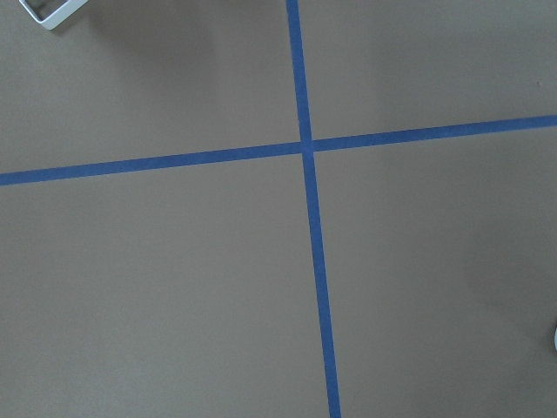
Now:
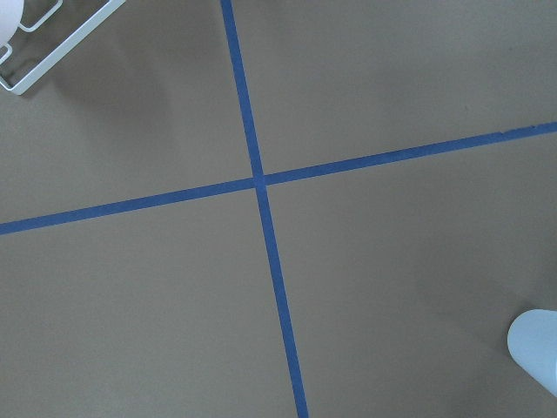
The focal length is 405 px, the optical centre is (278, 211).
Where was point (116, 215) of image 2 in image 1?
[148, 171]
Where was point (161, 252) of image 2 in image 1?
[195, 216]
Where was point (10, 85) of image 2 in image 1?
[40, 18]
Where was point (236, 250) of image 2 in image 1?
[276, 219]
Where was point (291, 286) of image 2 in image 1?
[332, 263]
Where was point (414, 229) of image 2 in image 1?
[469, 211]
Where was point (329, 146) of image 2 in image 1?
[386, 114]
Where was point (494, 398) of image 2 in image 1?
[533, 394]
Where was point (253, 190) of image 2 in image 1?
[300, 155]
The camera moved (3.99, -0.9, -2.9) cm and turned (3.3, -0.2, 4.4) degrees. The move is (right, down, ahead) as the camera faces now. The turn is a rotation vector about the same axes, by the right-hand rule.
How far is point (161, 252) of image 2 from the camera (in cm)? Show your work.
Match in image 1: (195, 216)
Lens distortion: small
With the camera's turn undone = (195, 216) rotated by (-3.3, 0.2, -4.4) degrees = (198, 246)
Shift in x = 198 - 161 = 37 px
Pixels from centre = 198 - 278 = -80 px
Depth = (focal length × move right - pixels from centre × move ahead) / shift = (405 × 3.99 - (-80) × (-2.9)) / 37 = (1615.95 - 232) / 37 = 1383.95 / 37 = 37.4 cm
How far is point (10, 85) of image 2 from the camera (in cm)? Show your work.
Match in image 1: (40, 18)
Lens distortion: small
With the camera's turn undone = (40, 18) rotated by (-3.3, 0.2, -4.4) degrees = (35, 64)
Shift in x = 35 - 10 = 25 px
Pixels from centre = 35 - 278 = -243 px
Depth = (focal length × move right - pixels from centre × move ahead) / shift = (405 × 3.99 - (-243) × (-2.9)) / 25 = (1615.95 - 704.7) / 25 = 911.25 / 25 = 36.5 cm
